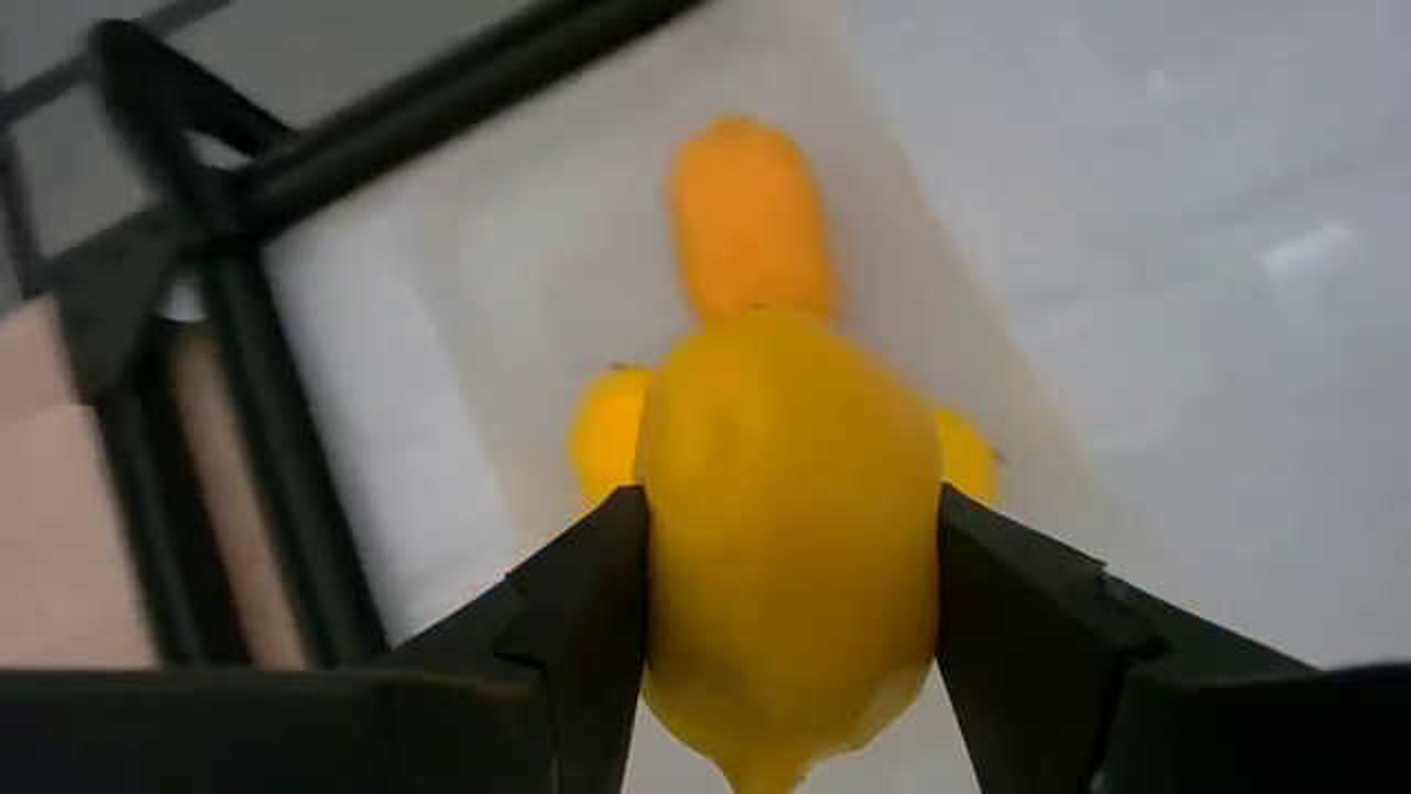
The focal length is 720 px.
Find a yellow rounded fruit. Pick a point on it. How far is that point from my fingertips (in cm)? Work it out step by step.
Where the fingertips would meet: pixel (777, 529), depth ≈ 11.0 cm
Yellow rounded fruit: pixel (785, 448), depth ≈ 8.7 cm
Ahead = object depth - fingertip depth = 8.7 - 11.0 = -2.3 cm
Right of the fingertips ≈ -0.1 cm
Down from the fingertips ≈ -1.4 cm
Total distance = √(ahead² + right² + down²) = √((-2.3)² + (-0.1)² + (-1.4)²) = 2.7 cm
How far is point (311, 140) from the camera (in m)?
0.263
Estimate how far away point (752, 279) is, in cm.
19.5
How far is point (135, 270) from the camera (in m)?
0.262
